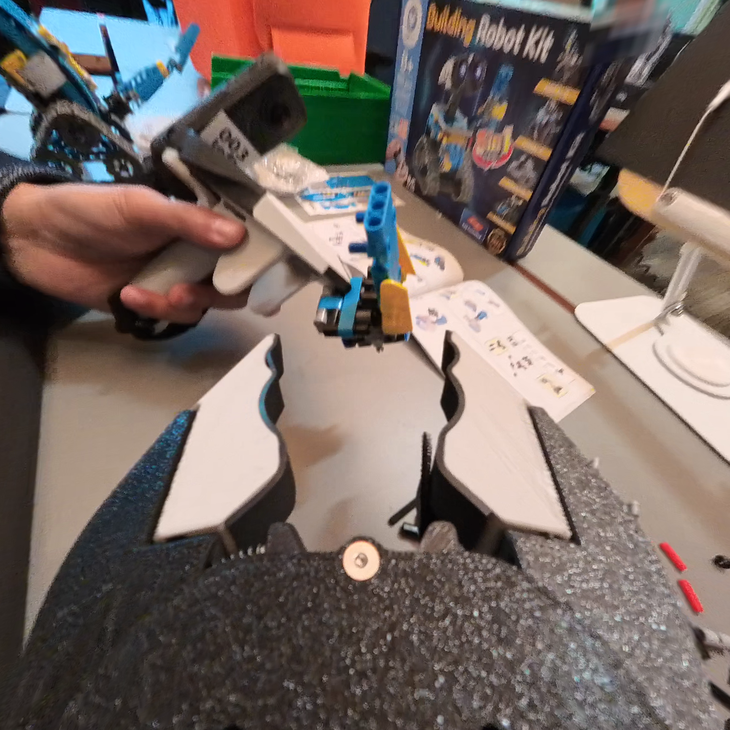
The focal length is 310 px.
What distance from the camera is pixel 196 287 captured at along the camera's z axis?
0.666 ft

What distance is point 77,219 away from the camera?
17.6 centimetres

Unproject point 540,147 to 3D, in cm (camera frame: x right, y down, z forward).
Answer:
(19.2, -23.7, 33.4)

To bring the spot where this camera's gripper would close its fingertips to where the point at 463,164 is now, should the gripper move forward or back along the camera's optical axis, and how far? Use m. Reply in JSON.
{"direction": "forward", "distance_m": 0.274}

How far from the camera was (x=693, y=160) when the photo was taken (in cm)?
25.7

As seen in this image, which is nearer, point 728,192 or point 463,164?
point 728,192

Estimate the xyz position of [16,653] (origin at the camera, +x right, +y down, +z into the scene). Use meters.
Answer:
(-0.151, 0.125, 0.133)

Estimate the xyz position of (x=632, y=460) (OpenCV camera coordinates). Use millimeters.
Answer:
(218, 78, 250)

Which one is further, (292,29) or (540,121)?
(292,29)

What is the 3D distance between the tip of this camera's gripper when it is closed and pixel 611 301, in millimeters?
410

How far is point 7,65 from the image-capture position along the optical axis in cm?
30.6

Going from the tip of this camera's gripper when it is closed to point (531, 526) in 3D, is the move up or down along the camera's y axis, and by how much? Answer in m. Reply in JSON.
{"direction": "down", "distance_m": 0.047}

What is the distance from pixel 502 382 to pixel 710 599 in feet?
0.785

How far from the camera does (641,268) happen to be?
6.630 ft

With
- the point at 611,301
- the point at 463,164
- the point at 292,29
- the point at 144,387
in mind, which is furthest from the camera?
the point at 292,29

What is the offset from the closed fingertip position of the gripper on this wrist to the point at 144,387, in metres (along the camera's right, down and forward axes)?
(-0.162, 0.032, 0.074)

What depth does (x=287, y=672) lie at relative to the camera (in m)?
0.040

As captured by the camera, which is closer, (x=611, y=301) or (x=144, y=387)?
(x=144, y=387)

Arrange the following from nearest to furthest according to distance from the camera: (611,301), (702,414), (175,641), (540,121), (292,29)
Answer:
1. (175,641)
2. (702,414)
3. (540,121)
4. (611,301)
5. (292,29)

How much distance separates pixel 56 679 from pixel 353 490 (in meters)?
0.168

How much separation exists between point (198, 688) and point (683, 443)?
0.380 meters

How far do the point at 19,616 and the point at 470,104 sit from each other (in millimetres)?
583

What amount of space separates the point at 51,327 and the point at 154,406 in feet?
0.401

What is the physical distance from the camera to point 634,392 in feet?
0.988

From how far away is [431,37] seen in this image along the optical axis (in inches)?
15.65

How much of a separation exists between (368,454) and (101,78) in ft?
3.845

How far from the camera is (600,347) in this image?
34.0 cm
